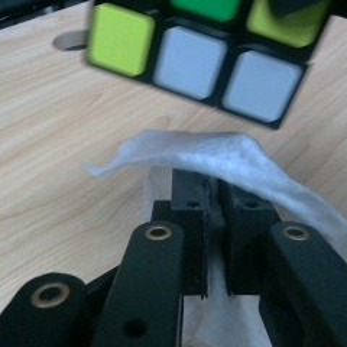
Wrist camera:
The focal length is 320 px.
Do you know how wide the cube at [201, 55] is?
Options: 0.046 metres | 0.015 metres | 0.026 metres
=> 0.015 metres
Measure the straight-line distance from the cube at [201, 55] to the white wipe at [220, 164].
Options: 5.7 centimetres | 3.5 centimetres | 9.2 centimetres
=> 3.5 centimetres
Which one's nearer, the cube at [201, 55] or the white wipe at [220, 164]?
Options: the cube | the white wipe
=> the cube
